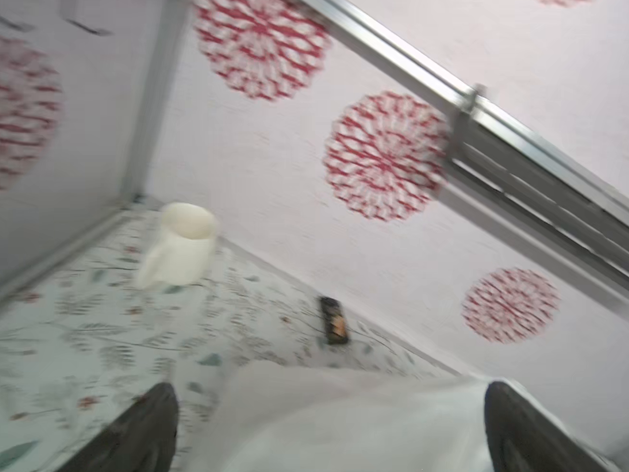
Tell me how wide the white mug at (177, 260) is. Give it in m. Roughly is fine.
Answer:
About 0.08 metres.
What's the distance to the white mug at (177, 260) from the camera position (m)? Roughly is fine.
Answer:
0.45 metres or so.
